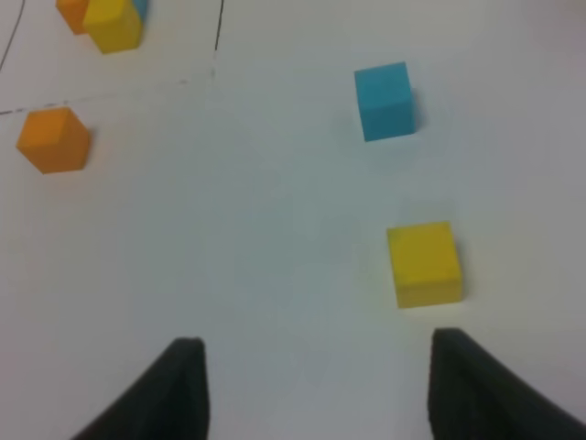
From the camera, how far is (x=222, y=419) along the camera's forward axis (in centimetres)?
34.6

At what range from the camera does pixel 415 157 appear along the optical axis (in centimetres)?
42.0

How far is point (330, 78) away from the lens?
1.586 feet

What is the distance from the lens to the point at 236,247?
16.21 inches

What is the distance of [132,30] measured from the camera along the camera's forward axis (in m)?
0.54

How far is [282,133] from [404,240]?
0.16 m

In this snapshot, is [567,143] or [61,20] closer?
[567,143]

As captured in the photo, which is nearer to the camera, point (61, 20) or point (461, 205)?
point (461, 205)

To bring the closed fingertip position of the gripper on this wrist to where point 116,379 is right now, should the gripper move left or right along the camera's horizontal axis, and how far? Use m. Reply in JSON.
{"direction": "left", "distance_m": 0.122}

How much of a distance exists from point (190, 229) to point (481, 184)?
0.22 m

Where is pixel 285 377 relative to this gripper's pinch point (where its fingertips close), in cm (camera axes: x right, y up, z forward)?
(-0.8, -6.7, 23.2)

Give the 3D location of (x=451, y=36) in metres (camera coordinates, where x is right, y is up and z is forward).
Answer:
(0.138, 0.161, 0.478)

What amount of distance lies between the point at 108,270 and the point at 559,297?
31.7cm

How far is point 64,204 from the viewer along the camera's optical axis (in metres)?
0.47

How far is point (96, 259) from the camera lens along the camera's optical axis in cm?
43.5

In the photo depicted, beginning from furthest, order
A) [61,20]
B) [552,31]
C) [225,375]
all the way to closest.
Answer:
[61,20] > [552,31] > [225,375]

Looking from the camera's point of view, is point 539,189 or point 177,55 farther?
point 177,55

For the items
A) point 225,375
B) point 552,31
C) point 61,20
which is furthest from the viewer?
point 61,20

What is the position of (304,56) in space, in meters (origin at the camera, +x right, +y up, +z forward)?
(0.012, 0.152, 0.505)

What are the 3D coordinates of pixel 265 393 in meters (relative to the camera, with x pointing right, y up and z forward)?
(-0.016, -0.107, 0.349)

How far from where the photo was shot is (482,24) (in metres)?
0.48

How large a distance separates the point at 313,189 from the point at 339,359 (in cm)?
13.6

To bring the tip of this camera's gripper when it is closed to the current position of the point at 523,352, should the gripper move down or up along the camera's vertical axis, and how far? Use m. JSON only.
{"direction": "down", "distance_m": 0.045}

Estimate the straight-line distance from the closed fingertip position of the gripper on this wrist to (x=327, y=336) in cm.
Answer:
24.5

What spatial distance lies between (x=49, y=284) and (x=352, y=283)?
23.6 centimetres

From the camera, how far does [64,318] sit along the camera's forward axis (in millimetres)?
412

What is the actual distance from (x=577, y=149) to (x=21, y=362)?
42.3 cm
